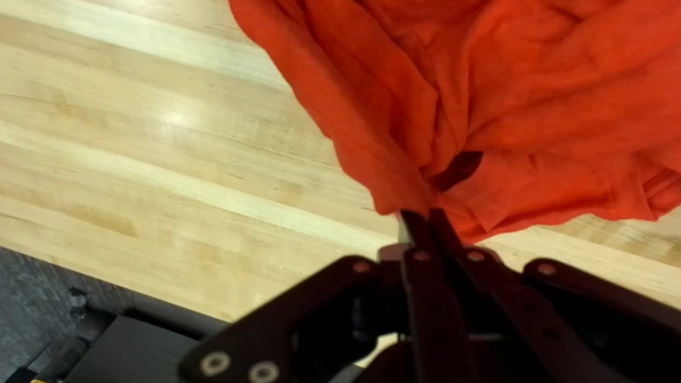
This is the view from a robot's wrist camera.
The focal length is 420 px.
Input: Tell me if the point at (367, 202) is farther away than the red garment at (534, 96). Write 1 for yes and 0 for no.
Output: 1
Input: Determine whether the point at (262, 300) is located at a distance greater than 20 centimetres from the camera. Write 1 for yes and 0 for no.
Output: 1
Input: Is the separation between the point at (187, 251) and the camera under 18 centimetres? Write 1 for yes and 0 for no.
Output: 0
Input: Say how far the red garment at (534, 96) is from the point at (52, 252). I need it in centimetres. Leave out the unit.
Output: 54.1
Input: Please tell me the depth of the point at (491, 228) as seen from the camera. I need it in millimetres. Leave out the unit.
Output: 301
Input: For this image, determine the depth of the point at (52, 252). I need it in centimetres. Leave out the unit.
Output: 50.4
